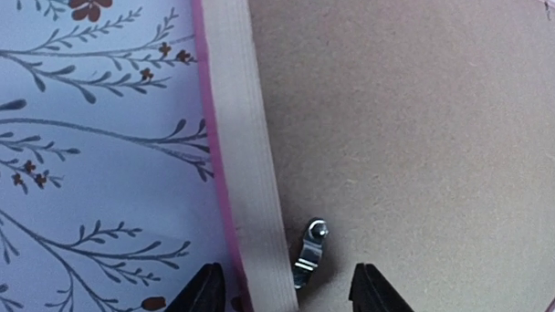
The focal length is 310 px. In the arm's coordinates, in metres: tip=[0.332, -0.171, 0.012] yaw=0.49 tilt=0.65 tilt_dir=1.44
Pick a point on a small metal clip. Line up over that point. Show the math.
Small metal clip: at (305, 266)
Where the gripper would land: (284, 275)
Offset right in the image ≈ 0.012 m
Offset up in the image ≈ -0.002 m
Image right, in the arm's axes = (cos(yaw), sin(yaw)) = (cos(0.49), sin(0.49)) = (0.882, 0.471)
Image up, in the arm's axes = (-sin(yaw), cos(yaw)) = (-0.471, 0.882)
Move = offset right * image right + offset up * image up = 0.012 * (0.882, 0.471) + (-0.002) * (-0.471, 0.882) = (0.012, 0.004) m
New position = tip + move = (0.332, -0.171) + (0.012, 0.004) = (0.344, -0.167) m
Length of the move = sqrt(0.012^2 + 0.004^2) = 0.013 m
Lined up to begin with (within 0.02 m)? 0.013 < 0.02, so yes
